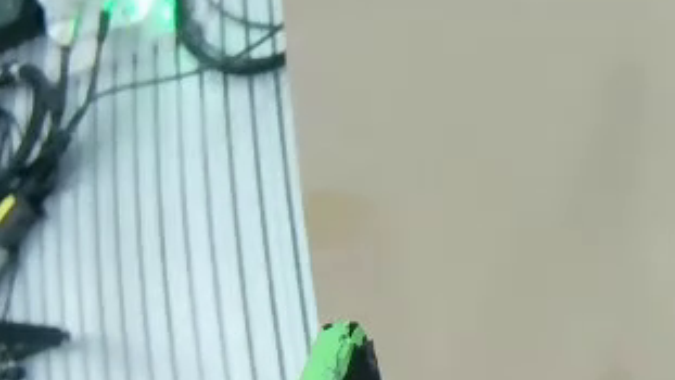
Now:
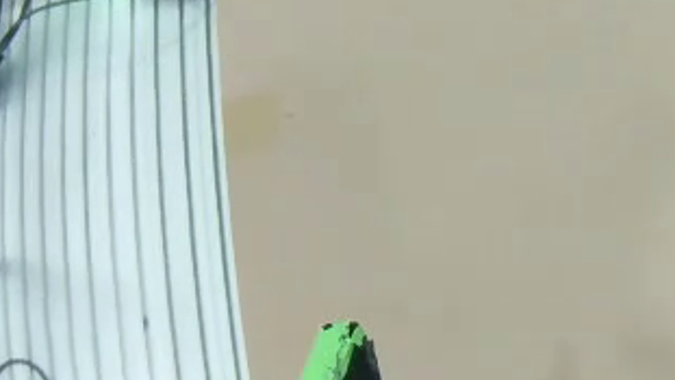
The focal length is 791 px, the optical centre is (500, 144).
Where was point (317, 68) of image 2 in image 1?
[394, 161]
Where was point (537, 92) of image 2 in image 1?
[612, 180]
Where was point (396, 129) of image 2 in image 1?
[475, 221]
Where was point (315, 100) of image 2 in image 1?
[394, 194]
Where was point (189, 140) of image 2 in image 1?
[265, 219]
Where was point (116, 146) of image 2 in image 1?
[192, 226]
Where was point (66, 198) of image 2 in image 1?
[144, 277]
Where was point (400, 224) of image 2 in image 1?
[484, 315]
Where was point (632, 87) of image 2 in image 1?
out of view
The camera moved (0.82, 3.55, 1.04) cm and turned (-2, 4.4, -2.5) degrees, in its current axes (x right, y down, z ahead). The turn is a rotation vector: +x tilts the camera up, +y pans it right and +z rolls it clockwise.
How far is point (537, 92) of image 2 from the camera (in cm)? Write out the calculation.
Match in image 1: (612, 180)
Lens distortion: small
Corrected for the turn = (612, 180) rotated by (2, -4.4, 2.5) degrees = (549, 156)
Parallax in y = 156 - 92 = 64 px
Pixels from centre = 156 - 144 = 12 px
Depth = (focal length * move down - pixels from centre * move ahead) / parallax = (791 * 3.55 - 12 * 1.04) / 64 = (2808.05 - 12.48) / 64 = 2795.57 / 64 = 43.7 cm
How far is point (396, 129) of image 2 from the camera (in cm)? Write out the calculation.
Match in image 1: (475, 221)
Lens distortion: small
Corrected for the turn = (475, 221) rotated by (2, -4.4, 2.5) degrees = (411, 191)
Parallax in y = 191 - 129 = 62 px
Pixels from centre = 191 - 144 = 47 px
Depth = (focal length * move down - pixels from centre * move ahead) / parallax = (791 * 3.55 - 47 * 1.04) / 62 = (2808.05 - 48.88) / 62 = 2759.17 / 62 = 44.5 cm
